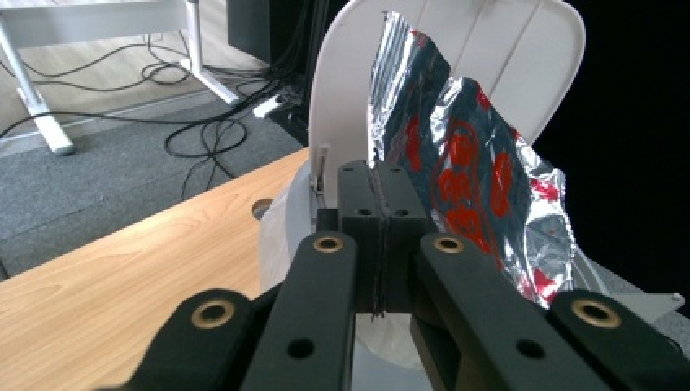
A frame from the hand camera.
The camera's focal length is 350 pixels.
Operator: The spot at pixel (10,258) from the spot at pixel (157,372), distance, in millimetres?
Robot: roughly 1384 millimeters
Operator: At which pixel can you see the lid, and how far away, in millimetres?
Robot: (521,56), 205 millimeters
